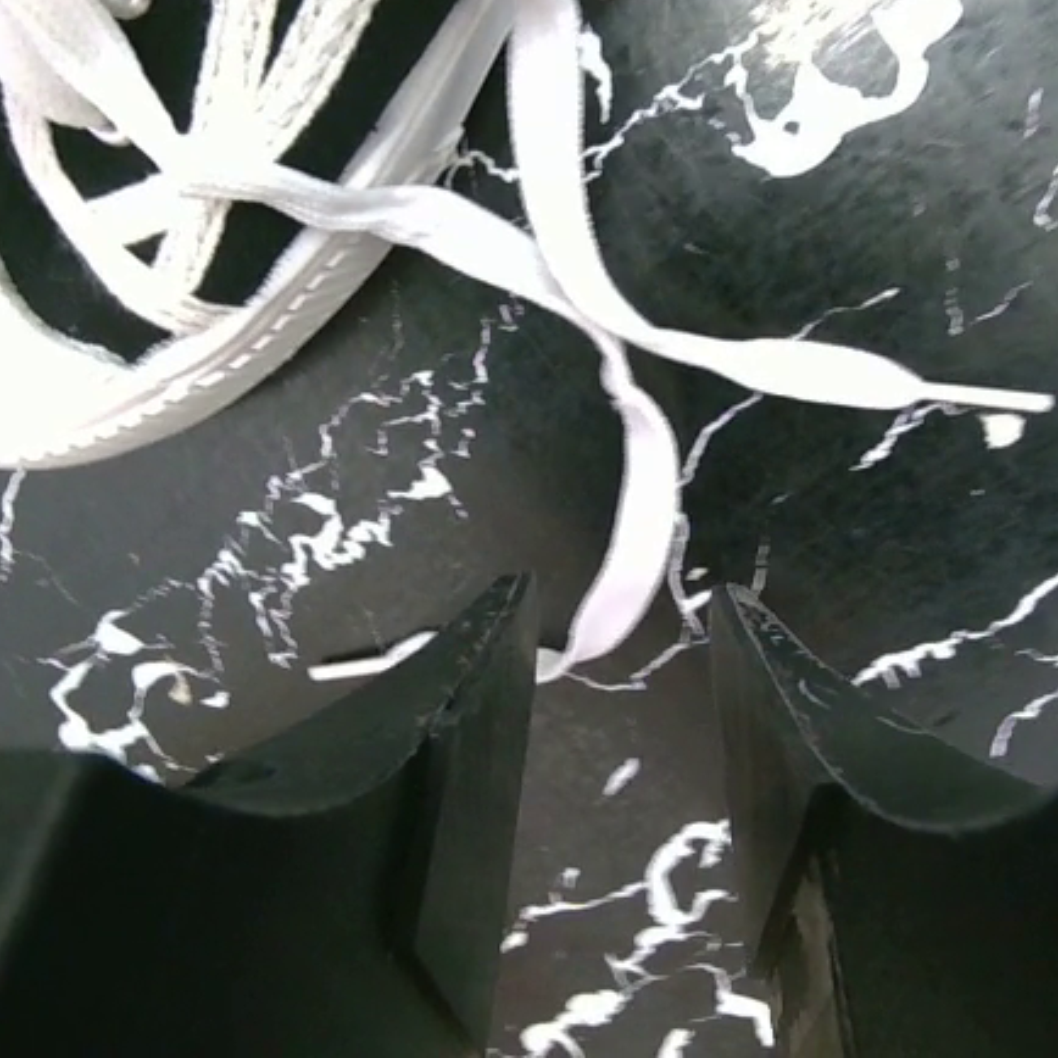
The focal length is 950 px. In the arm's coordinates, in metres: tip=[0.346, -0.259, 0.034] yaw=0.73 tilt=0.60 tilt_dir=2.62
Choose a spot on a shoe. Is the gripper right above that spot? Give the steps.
Shoe: pixel (40, 393)
Going straight down, the gripper lands at: (646, 566)
Error right in the picture ≈ -0.082 m
Error up in the picture ≈ 0.034 m
Picture right, in the arm's axes = (cos(yaw), sin(yaw)) = (cos(0.73), sin(0.73)) = (0.745, 0.667)
Picture up, in the arm's axes = (-sin(yaw), cos(yaw)) = (-0.667, 0.745)
Move = error right · picture right + error up · picture up = -0.082 · (0.745, 0.667) + 0.034 · (-0.667, 0.745) = (-0.084, -0.029) m
New position = tip + move = (0.346, -0.259) + (-0.084, -0.029) = (0.262, -0.288) m
Distance to move = √((-0.084)² + (-0.029)²) = 0.089 m
Lined up (within 0.02 m)? 0.089 ≥ 0.02, so no
